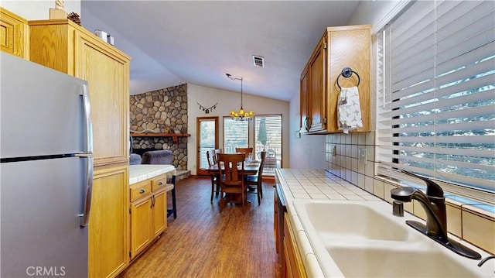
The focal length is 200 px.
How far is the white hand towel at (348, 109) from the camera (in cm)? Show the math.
Opposite edges: (342, 87), (347, 133)
Real size ≈ 30.4 cm
Size in the image = √((347 - 342)² + (133 - 87)²) = 46 px
Depth = focal length · real size / size in the image = 200 · 30.4 / 46 = 132.2 cm
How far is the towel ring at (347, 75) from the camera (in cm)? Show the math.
Opposite edges: (336, 79), (360, 79)
Real size ≈ 16.7 cm
Size in the image = 360 - 336 = 24 px
Depth = focal length · real size / size in the image = 200 · 16.7 / 24 = 139.2 cm
